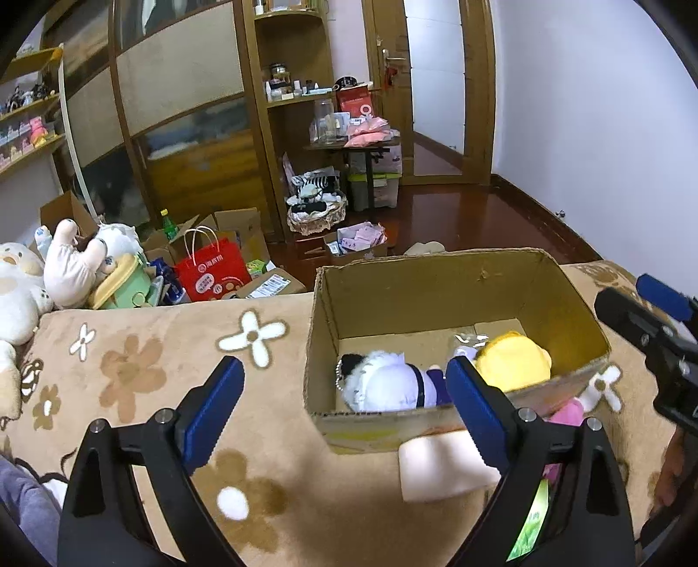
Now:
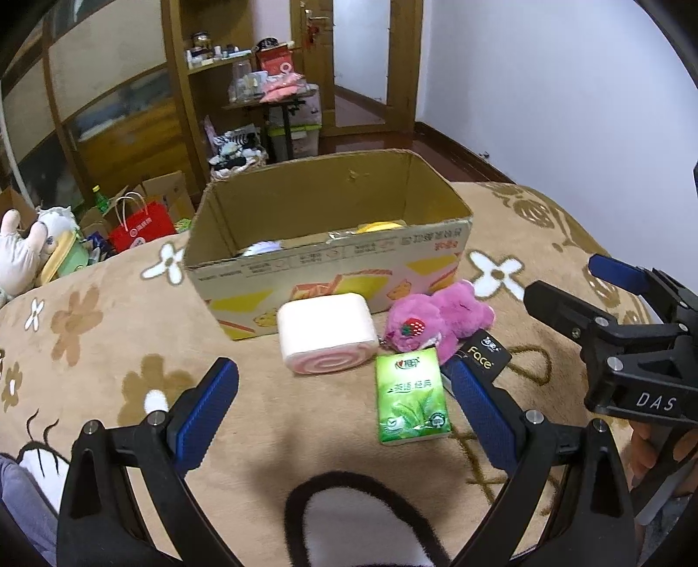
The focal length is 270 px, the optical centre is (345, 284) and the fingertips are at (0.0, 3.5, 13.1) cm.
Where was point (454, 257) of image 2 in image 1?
[581, 386]
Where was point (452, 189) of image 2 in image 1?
[586, 305]
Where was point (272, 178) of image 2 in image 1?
[390, 270]
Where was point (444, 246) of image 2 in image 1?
[580, 381]
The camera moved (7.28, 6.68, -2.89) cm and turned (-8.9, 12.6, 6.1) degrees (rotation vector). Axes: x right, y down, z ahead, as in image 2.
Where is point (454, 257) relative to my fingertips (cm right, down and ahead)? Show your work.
In image 1: (581, 386)
Lens distortion: too large to triangulate
Depth by eye ≈ 23.8 cm
Right of the camera ≈ 10.2 cm
Down from the camera ≈ -2.6 cm
Offset = (right, down, depth) - fingertips = (10.2, -2.6, 23.8) - (0.0, 3.5, 13.1) = (10.2, -6.1, 10.7) cm
Is that point where the fingertips would close? no
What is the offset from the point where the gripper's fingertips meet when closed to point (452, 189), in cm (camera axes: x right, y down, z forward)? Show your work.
In image 1: (586, 305)
Lens distortion: too large to triangulate
Depth by eye ≈ 23.2 cm
Right of the camera ≈ 10.2 cm
Down from the camera ≈ -9.2 cm
Offset = (right, down, depth) - fingertips = (10.2, -9.2, 23.2) - (0.0, 3.5, 13.1) = (10.2, -12.7, 10.1) cm
Is that point where the fingertips would close? no
